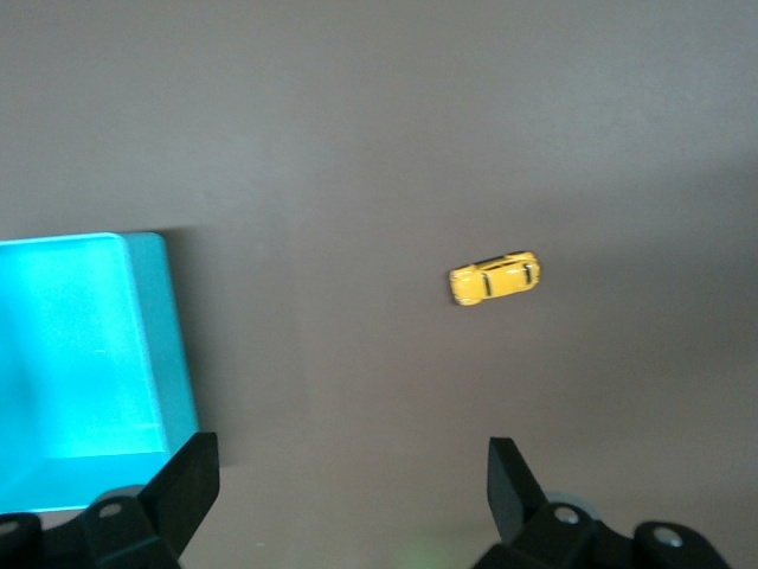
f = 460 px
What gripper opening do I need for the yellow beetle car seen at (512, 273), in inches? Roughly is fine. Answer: About 2 inches across.
